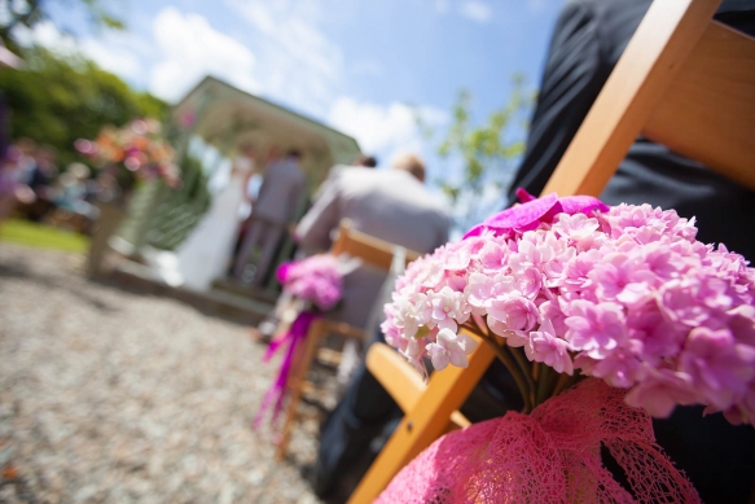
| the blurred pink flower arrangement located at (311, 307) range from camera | 1.756 metres |
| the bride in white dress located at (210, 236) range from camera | 4.721 metres |
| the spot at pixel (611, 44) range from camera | 0.918 metres |
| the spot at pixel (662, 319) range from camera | 0.543 metres |
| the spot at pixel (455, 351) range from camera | 0.633 metres |
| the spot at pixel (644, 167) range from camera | 0.927 metres |
